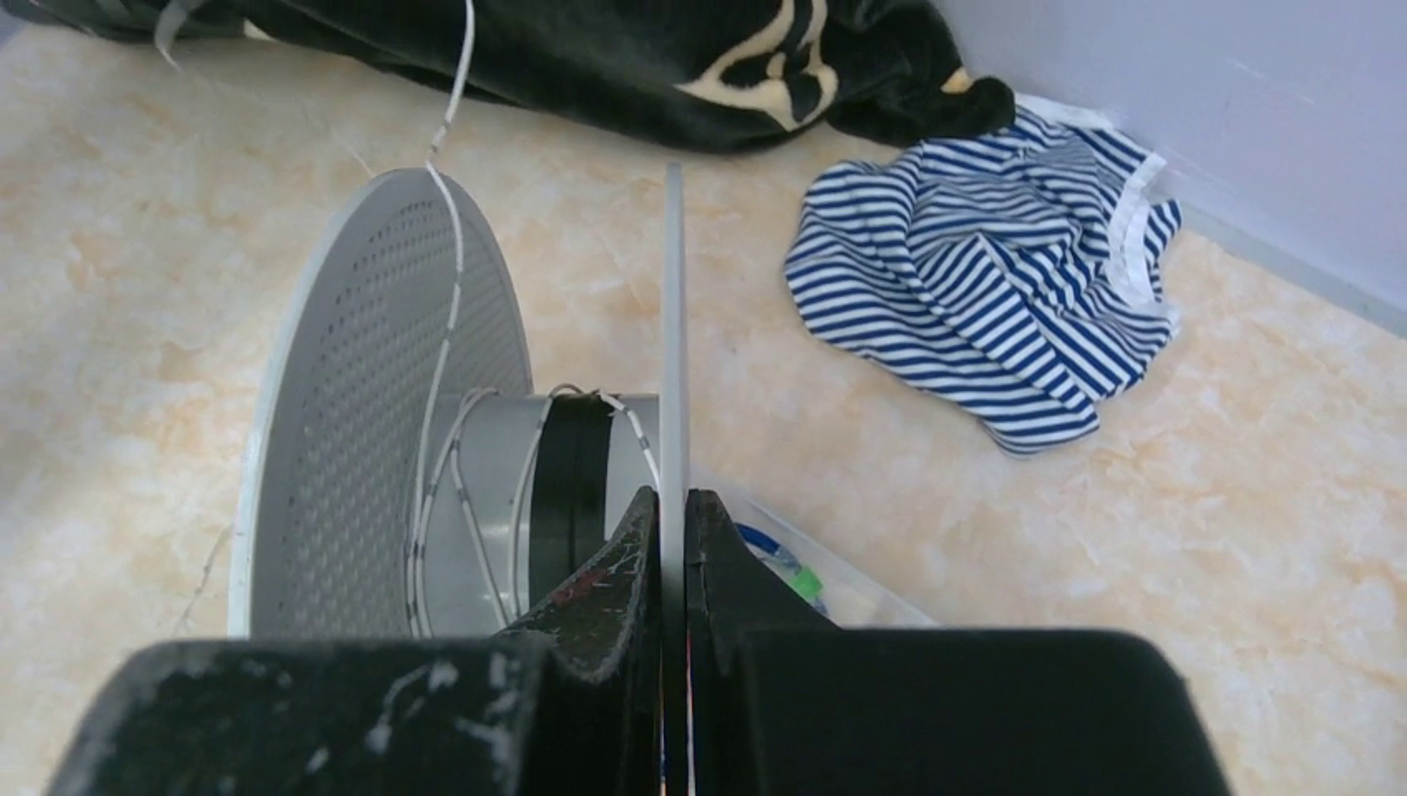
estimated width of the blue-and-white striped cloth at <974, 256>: 0.218 m
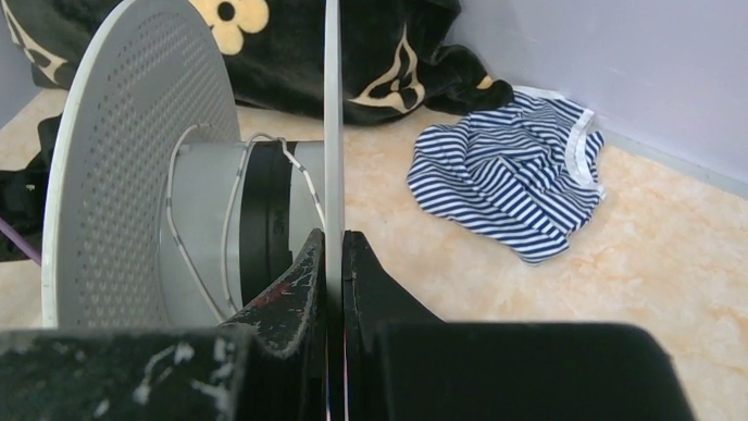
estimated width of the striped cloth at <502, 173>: 0.215 m
